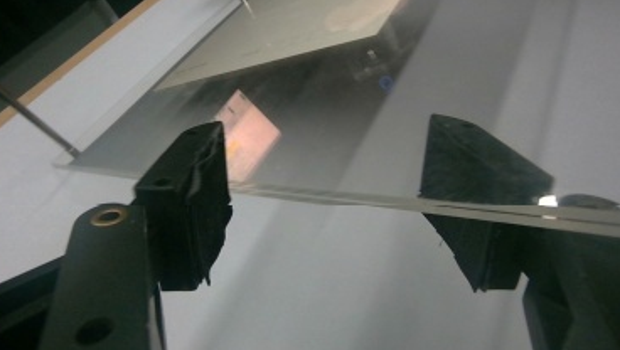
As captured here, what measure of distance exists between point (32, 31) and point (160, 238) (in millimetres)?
1880

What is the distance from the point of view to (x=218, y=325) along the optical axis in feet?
0.48

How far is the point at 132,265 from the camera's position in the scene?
6.5 cm

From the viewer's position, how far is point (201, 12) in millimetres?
375

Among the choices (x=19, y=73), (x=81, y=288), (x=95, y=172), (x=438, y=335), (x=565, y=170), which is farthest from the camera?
(x=19, y=73)

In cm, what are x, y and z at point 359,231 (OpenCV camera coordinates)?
(2.1, 2.4, 15.5)

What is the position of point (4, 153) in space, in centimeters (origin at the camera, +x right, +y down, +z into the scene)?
(-25.5, -1.8, 29.6)

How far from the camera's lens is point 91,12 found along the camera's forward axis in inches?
62.88

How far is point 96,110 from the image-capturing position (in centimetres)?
30.0

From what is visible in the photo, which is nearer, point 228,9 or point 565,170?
point 565,170

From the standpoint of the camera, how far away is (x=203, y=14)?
36.9 centimetres

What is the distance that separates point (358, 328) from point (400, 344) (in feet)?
0.05

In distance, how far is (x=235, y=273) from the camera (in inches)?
6.27

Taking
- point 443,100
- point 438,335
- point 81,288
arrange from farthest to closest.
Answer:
point 443,100 → point 438,335 → point 81,288

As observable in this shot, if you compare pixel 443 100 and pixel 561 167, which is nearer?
pixel 561 167

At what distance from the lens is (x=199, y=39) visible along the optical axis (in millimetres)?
332

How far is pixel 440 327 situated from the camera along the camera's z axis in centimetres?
12.3

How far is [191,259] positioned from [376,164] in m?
0.11

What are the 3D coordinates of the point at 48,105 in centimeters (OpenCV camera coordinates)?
(-24.7, -6.6, 33.5)

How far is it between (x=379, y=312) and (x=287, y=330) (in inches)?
1.38

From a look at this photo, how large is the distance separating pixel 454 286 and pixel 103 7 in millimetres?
1906

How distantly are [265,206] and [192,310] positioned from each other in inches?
2.20
